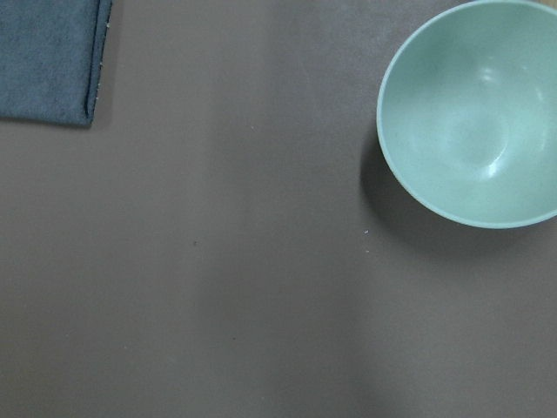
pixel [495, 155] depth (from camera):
27.7 cm
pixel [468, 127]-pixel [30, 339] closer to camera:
pixel [468, 127]
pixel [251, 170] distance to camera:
31.2 cm
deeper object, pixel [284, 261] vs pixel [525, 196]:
pixel [284, 261]
